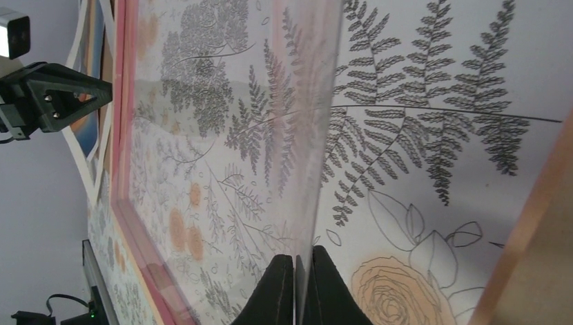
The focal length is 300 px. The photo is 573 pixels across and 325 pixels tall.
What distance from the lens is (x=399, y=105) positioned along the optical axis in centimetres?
10.3

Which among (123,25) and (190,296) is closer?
(190,296)

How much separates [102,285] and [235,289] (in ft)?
1.91

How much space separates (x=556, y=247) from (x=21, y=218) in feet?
3.20

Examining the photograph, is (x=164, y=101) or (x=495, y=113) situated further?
(x=164, y=101)

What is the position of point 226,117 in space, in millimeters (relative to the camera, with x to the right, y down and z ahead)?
(-39, -29, 195)

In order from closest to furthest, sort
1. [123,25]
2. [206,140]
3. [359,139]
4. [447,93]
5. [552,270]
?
[552,270] → [447,93] → [359,139] → [206,140] → [123,25]

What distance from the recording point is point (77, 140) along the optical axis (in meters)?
0.62

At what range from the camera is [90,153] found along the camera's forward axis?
1.881ft

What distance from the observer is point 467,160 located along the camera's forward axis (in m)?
0.09

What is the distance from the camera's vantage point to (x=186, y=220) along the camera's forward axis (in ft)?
0.82

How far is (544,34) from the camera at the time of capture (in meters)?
0.07

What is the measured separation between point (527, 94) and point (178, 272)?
0.914 feet

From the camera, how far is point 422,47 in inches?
3.77

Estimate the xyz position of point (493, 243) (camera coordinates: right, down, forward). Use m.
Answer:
(0.058, 0.023, 0.082)

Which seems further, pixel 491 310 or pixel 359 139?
pixel 359 139

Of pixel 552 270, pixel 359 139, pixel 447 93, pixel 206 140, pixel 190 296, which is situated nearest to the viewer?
pixel 552 270

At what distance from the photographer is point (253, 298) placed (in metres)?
0.06

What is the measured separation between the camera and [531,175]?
75 millimetres

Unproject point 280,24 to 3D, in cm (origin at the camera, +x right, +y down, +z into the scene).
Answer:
(-0.3, -6.9, 14.9)

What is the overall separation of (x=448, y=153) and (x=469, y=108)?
0.047ft

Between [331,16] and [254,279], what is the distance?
0.14 metres

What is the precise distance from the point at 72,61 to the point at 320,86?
32.35 inches
